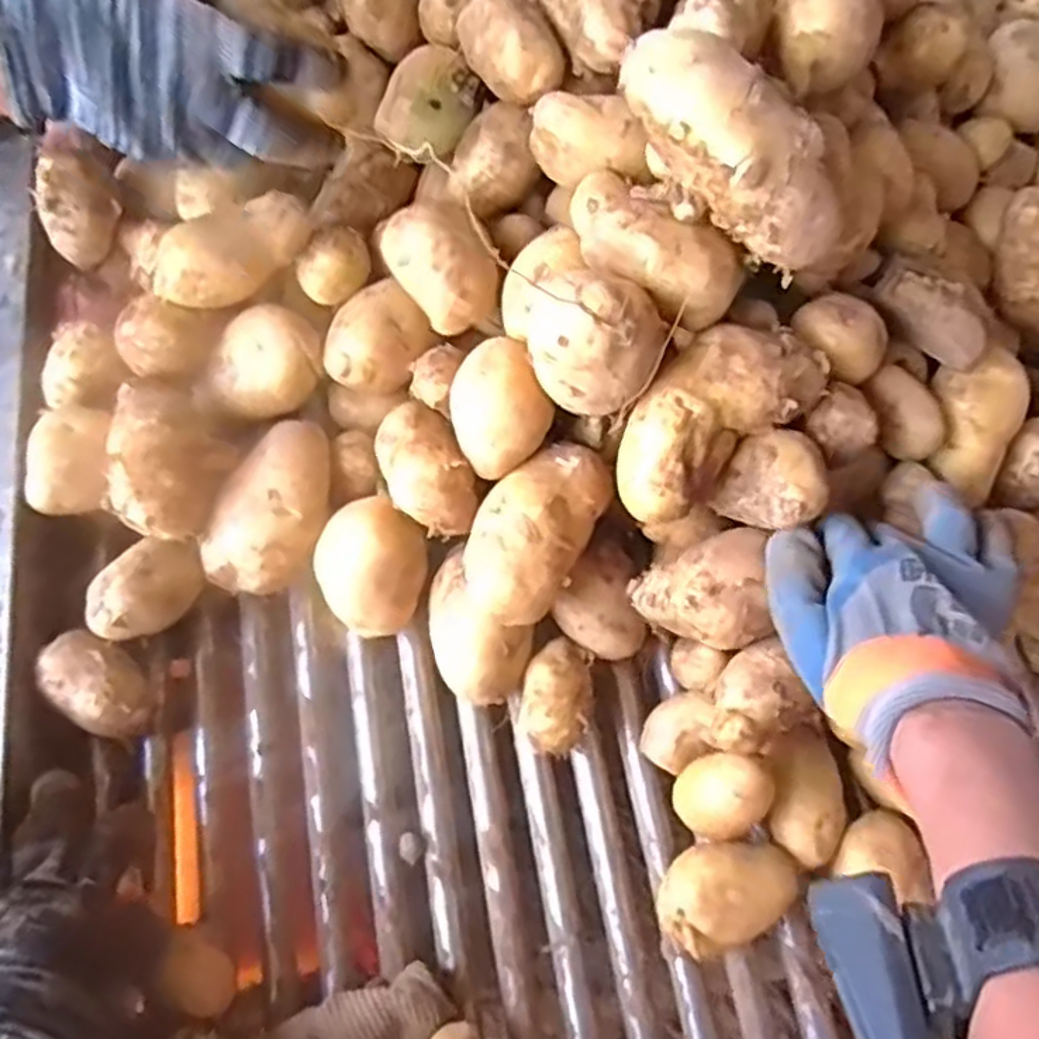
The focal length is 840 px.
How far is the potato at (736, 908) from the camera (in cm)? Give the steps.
Edge pixels: (656, 899), (799, 899)
Physical span ~ 7.7 cm
Apparent span = 799 - 656 = 143 px
Distance from the camera = focal length * physical span / apparent span = 840 * 7.7 / 143 = 45.2 cm
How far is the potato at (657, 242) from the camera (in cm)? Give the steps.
Edge pixels: (574, 191), (733, 301)
Physical span ~ 9.6 cm
Apparent span = sqrt((733 - 574)**2 + (301 - 191)**2) = 193 px
Distance from the camera = focal length * physical span / apparent span = 840 * 9.6 / 193 = 41.8 cm
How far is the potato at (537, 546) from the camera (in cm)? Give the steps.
Edge pixels: (582, 445), (488, 613)
Physical span ~ 10.9 cm
Apparent span = sqrt((582 - 488)**2 + (613 - 445)**2) = 193 px
Distance from the camera = focal length * physical span / apparent span = 840 * 10.9 / 193 = 47.4 cm
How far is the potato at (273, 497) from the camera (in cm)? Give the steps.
Edge pixels: (311, 421), (233, 594)
Physical span ~ 11.3 cm
Apparent span = sqrt((311 - 233)**2 + (594 - 421)**2) = 190 px
Distance from the camera = focal length * physical span / apparent span = 840 * 11.3 / 190 = 50.0 cm
